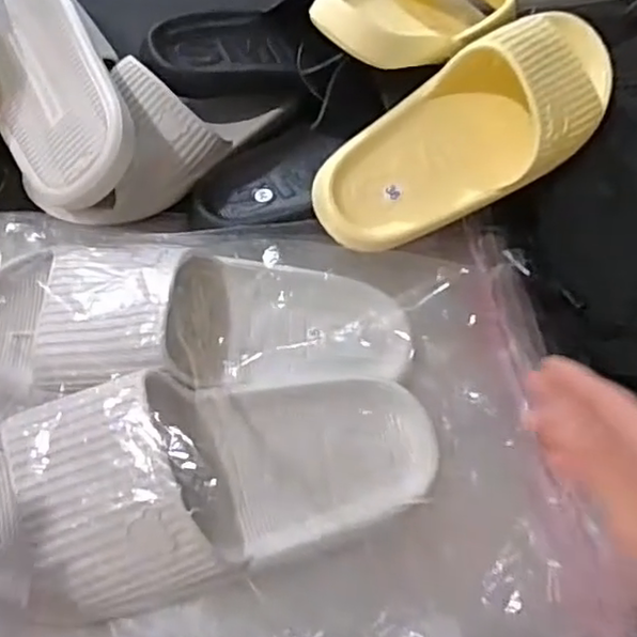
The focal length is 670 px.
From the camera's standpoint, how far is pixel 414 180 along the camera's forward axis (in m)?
0.483

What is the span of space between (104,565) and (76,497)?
0.117ft

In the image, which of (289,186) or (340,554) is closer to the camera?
(340,554)

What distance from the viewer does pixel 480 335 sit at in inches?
19.38

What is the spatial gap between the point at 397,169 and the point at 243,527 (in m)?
0.257

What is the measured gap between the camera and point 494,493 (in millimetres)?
448

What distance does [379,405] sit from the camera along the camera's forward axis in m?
0.420

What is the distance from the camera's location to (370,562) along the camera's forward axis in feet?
1.324

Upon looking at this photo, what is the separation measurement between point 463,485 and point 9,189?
1.256 feet

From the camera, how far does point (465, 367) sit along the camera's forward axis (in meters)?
0.481

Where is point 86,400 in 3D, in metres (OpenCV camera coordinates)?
(-0.123, 0.043, 0.339)

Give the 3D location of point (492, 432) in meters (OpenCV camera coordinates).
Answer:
(0.099, 0.067, 0.460)

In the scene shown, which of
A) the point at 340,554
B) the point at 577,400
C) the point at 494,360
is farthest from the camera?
the point at 494,360

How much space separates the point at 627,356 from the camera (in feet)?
1.621

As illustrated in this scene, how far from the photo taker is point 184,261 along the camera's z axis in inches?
15.63

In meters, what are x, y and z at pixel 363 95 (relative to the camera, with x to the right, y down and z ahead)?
(0.031, -0.181, 0.552)

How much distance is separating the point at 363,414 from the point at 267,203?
0.180 metres

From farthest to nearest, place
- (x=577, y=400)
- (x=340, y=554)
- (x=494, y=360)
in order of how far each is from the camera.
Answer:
(x=494, y=360) > (x=340, y=554) > (x=577, y=400)

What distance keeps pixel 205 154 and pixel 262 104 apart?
0.321 ft

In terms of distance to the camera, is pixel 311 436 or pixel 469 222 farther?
pixel 469 222

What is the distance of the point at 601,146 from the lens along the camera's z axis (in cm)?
54.2

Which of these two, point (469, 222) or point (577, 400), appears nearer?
point (577, 400)

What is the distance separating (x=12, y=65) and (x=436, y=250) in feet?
1.176
